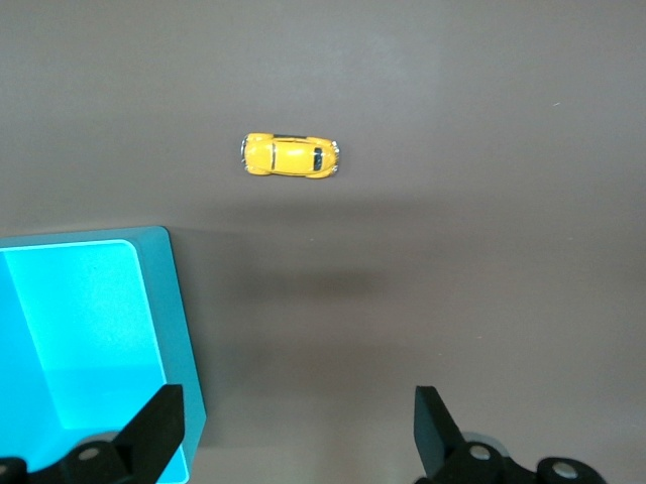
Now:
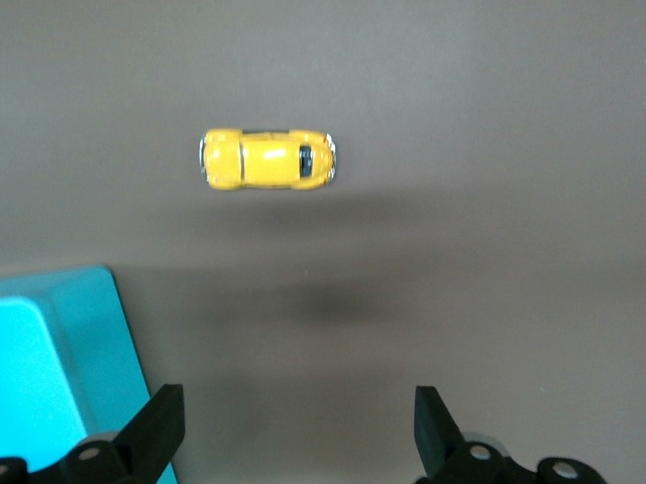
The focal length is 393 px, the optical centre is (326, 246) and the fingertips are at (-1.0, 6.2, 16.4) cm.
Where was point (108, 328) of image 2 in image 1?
[165, 271]
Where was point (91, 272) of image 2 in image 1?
[155, 230]
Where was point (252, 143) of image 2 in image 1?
[280, 144]
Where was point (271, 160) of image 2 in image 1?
[293, 157]
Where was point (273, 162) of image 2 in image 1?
[294, 158]
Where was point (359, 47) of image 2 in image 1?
[359, 81]
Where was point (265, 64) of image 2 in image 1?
[292, 88]
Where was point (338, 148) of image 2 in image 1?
[341, 151]
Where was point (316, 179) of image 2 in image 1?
[324, 172]
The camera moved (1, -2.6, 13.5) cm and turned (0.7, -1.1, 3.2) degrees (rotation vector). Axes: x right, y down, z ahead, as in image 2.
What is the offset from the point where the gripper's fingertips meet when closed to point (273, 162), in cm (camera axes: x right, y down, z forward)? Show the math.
Match in image 1: (294, 158)
Lens distortion: small, but the point shifts too little to triangulate reliably
Depth ≈ 30.2 cm
Right of the camera = (x - centre x) · depth / focal length = (273 - 326) · 30.2 / 393 = -4.1 cm
Down from the camera = (y - centre y) · depth / focal length = (162 - 246) · 30.2 / 393 = -6.5 cm
From the fingertips = (right, down, depth) - fingertips = (-4.1, -6.5, 30.2) - (-1.0, 6.2, 16.4) = (-3.1, -12.7, 13.8) cm
Is that point where the fingertips would close? no
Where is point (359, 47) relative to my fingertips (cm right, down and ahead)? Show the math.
Match in image 1: (359, 81)
Lens distortion: small
Without the rotation = (359, 81) rotated by (-0.7, 1.1, -3.2) degrees = (357, 85)
Disparity in y = 85 - 47 = 38 px
Pixels from centre = 85 - 246 = -161 px
Depth = (focal length · move down - pixels from centre · move ahead) / disparity = (393 · (-2.6) - (-161) · 13.5) / 38 = (-1021.8 - (-2173.5)) / 38 = 1151.7 / 38 = 30.3 cm
Right of the camera ≈ 2.6 cm
Down from the camera ≈ -15.5 cm
From the fingertips = (right, down, depth) - fingertips = (2.6, -15.5, 30.3) - (-1.0, 6.2, 16.4) = (3.6, -21.7, 13.9) cm
Is that point where the fingertips would close? no
